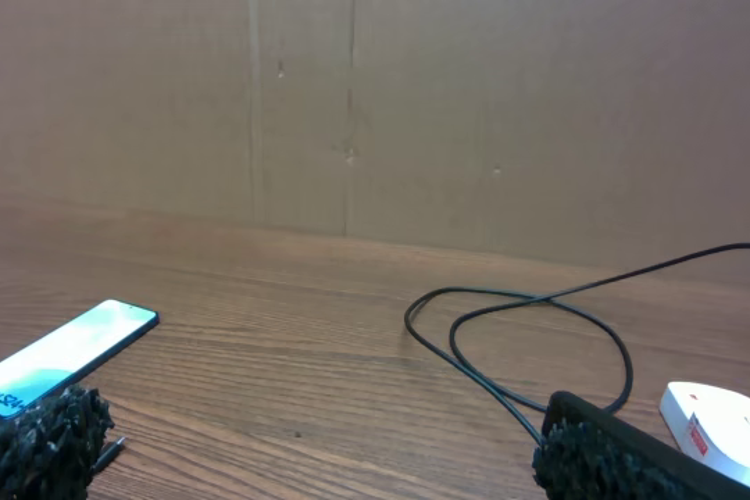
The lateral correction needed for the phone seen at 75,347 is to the left.
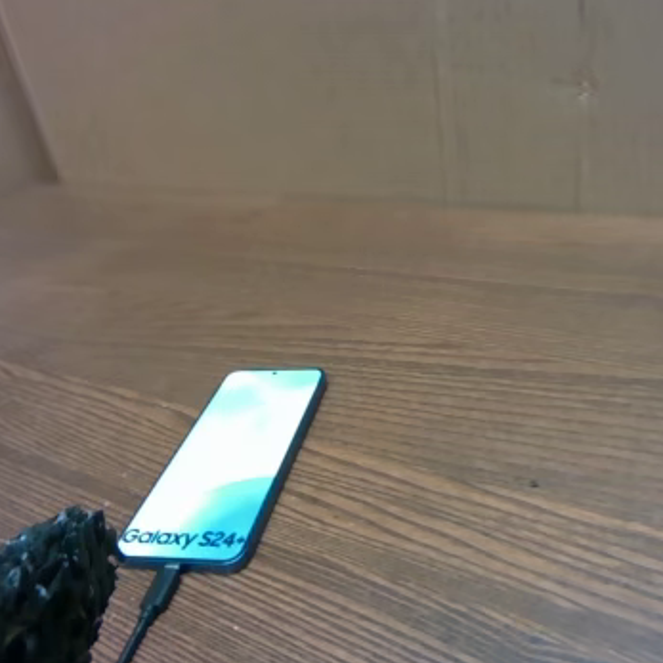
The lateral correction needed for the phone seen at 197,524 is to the left.
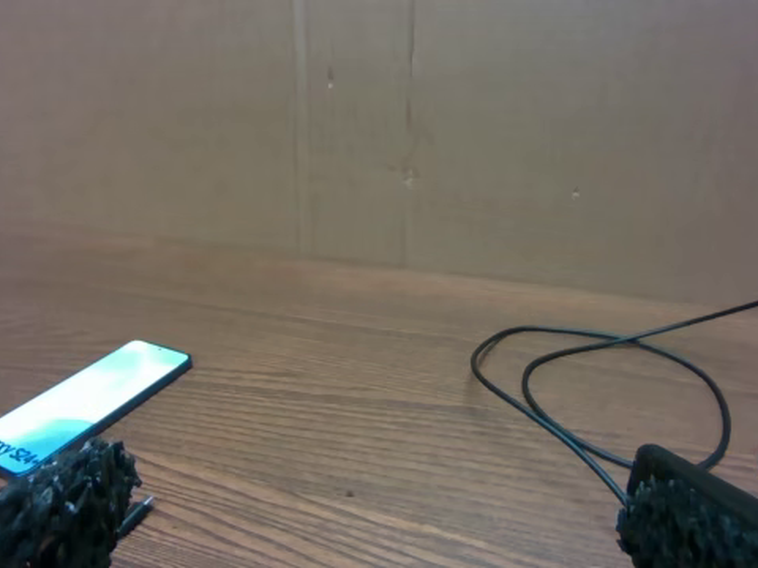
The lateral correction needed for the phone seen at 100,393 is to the left.
